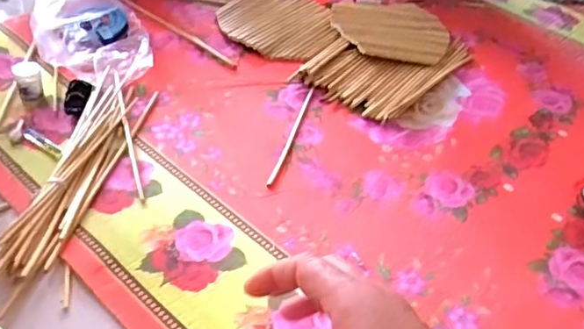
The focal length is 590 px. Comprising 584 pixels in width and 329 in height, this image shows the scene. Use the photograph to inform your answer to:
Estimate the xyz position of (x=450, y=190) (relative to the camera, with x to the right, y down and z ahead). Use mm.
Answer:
(318, 53, 1164)

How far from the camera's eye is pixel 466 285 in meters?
1.004

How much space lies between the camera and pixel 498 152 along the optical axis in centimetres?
125.0

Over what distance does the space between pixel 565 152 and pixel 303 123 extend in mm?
584

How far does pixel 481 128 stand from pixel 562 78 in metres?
0.328

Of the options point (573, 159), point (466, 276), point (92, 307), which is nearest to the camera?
point (92, 307)

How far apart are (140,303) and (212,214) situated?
219mm

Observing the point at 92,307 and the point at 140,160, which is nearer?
the point at 92,307

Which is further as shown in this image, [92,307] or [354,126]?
[354,126]

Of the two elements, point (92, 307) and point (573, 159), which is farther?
point (573, 159)

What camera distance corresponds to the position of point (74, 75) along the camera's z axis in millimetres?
1286

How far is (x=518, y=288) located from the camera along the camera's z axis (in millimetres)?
1003

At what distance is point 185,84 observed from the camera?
1.386 metres

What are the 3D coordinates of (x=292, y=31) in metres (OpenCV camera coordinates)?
(0.003, -0.349, 1.546)

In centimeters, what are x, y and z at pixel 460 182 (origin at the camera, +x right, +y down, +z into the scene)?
(34.2, 3.8, 118.3)

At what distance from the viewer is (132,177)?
1109 mm

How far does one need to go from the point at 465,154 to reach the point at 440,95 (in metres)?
0.215

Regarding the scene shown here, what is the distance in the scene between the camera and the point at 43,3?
4.436ft

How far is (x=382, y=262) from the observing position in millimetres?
1040

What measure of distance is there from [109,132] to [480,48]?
98.3 cm

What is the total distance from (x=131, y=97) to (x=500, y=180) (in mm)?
798

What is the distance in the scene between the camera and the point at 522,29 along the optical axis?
1.655 m

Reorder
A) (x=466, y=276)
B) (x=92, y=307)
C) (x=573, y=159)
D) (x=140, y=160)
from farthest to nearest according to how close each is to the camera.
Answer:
(x=573, y=159) > (x=140, y=160) > (x=466, y=276) > (x=92, y=307)
